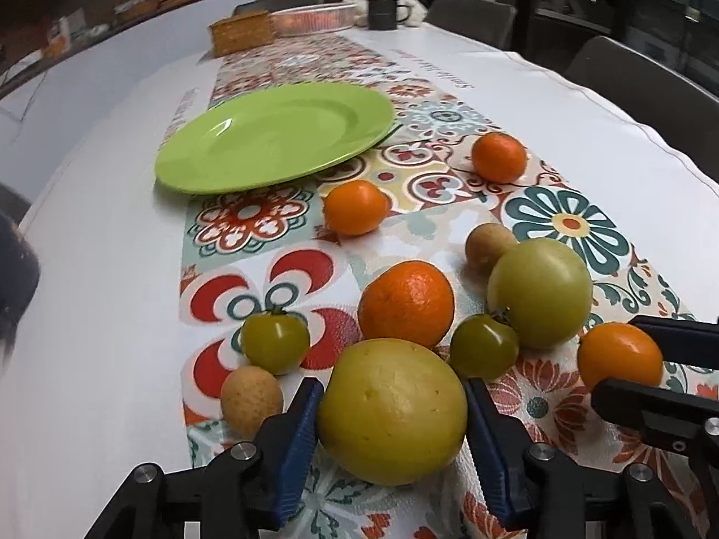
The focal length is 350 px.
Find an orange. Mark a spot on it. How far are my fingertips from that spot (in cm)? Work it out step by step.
Where the fingertips would meet: pixel (391, 388), depth ≈ 13.1 cm
Orange: pixel (410, 304), depth ≈ 12.7 cm
Forward = object depth − fingertip depth = 12.7 − 13.1 = -0.4 cm
Right of the fingertips ≈ 0.7 cm
Down from the fingertips ≈ -3.2 cm
Total distance = √(forward² + right² + down²) = √((-0.4)² + 0.7² + (-3.2)²) = 3.3 cm
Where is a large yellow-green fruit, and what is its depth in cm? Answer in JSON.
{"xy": [394, 409], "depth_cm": 9.0}
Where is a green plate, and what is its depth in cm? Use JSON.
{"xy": [281, 134], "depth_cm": 28.0}
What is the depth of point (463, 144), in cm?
27.4
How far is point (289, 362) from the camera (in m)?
0.133
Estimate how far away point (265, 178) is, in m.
0.207
